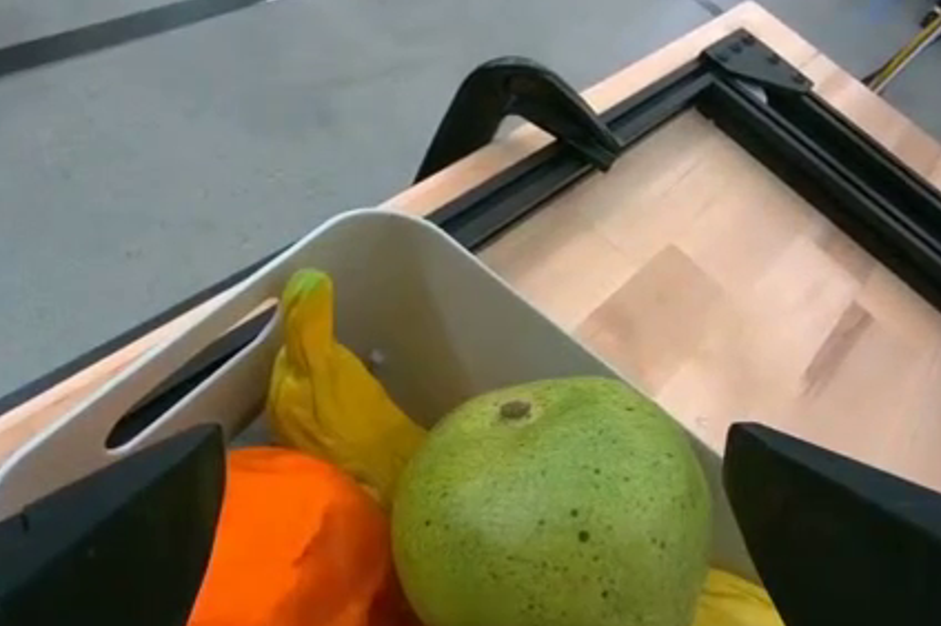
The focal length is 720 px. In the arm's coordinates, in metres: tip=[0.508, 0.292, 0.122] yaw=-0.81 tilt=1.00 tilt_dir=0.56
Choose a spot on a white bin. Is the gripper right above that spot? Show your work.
White bin: pixel (431, 274)
Where the gripper would land: (367, 582)
Error right in the image ≈ 0.013 m
Error up in the image ≈ 0.085 m
Image right, in the arm's axes = (cos(yaw), sin(yaw)) = (cos(-0.81), sin(-0.81)) = (0.689, -0.724)
Image up, in the arm's axes = (-sin(yaw), cos(yaw)) = (0.724, 0.689)
Move = error right * image right + error up * image up = 0.013 * (0.689, -0.724) + 0.085 * (0.724, 0.689) = (0.070, 0.049) m
Goal = tip + move = (0.508, 0.292) + (0.070, 0.049) = (0.578, 0.341) m
Length of the move = sqrt(0.070^2 + 0.049^2) = 0.085 m
Lined up (within 0.02 m)? 0.085 >= 0.02, so no
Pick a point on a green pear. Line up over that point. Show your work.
Green pear: pixel (553, 507)
Where the gripper would land: (367, 582)
Error right in the image ≈ 0.029 m
Error up in the image ≈ 0.006 m
Image right, in the arm's axes = (cos(yaw), sin(yaw)) = (cos(-0.81), sin(-0.81)) = (0.689, -0.724)
Image up, in the arm's axes = (-sin(yaw), cos(yaw)) = (0.724, 0.689)
Move = error right * image right + error up * image up = 0.029 * (0.689, -0.724) + 0.006 * (0.724, 0.689) = (0.024, -0.017) m
Goal = tip + move = (0.508, 0.292) + (0.024, -0.017) = (0.532, 0.275) m
Length of the move = sqrt(0.024^2 + (-0.017)^2) = 0.029 m
Lined up before moving (within 0.02 m)? 0.029 >= 0.02, so no
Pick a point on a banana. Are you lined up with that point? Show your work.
Banana: pixel (331, 396)
Where the gripper would land: (367, 582)
Error right in the image ≈ -0.010 m
Error up in the image ≈ 0.050 m
Image right, in the arm's axes = (cos(yaw), sin(yaw)) = (cos(-0.81), sin(-0.81)) = (0.689, -0.724)
Image up, in the arm's axes = (-sin(yaw), cos(yaw)) = (0.724, 0.689)
Move = error right * image right + error up * image up = -0.010 * (0.689, -0.724) + 0.050 * (0.724, 0.689) = (0.029, 0.042) m
Goal = tip + move = (0.508, 0.292) + (0.029, 0.042) = (0.537, 0.334) m
Length of the move = sqrt(0.029^2 + 0.042^2) = 0.051 m
Lined up (within 0.02 m)? 0.051 >= 0.02, so no
